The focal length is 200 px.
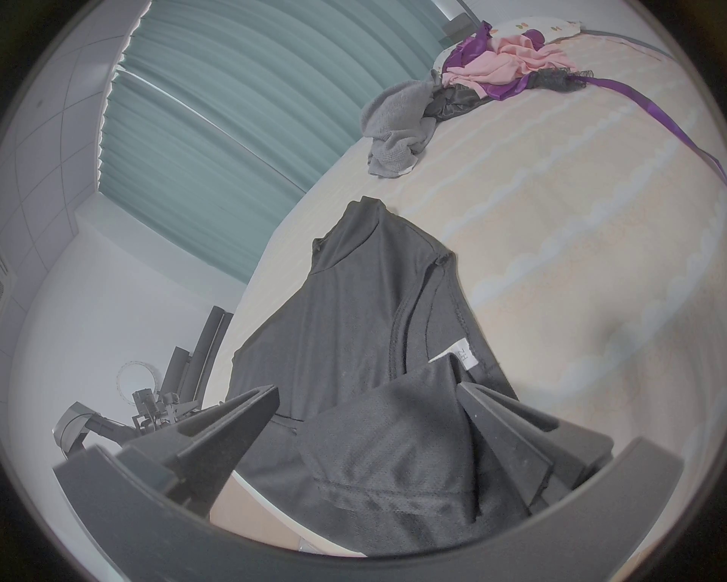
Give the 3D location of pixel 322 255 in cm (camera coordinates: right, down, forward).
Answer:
(-7.1, -6.4, 33.9)

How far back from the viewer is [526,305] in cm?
9.9

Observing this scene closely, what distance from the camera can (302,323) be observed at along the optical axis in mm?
284

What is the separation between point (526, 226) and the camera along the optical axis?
0.118m

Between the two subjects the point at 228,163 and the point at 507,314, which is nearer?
the point at 507,314

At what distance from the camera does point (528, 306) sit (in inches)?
3.86

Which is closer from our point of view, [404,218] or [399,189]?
[404,218]

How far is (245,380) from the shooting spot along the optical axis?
1.198ft

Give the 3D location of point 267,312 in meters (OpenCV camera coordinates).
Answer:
(-0.246, 0.054, 0.472)

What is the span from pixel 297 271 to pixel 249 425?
0.403 meters

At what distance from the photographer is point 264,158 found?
1.294 meters

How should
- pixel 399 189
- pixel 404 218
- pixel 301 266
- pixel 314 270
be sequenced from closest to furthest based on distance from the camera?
pixel 404 218
pixel 399 189
pixel 314 270
pixel 301 266

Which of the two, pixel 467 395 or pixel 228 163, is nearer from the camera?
pixel 467 395

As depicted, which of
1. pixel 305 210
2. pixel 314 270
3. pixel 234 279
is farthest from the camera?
pixel 234 279

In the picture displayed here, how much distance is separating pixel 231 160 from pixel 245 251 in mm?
1057

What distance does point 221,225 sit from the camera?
1.756m

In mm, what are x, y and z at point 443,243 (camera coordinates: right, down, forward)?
(75, -44, 172)

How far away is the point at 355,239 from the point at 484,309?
0.661 feet

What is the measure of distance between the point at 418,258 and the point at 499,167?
136 millimetres

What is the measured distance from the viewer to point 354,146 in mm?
954

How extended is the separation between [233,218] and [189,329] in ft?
4.454

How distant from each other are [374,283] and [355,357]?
0.250 feet

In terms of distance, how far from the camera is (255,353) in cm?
38.3
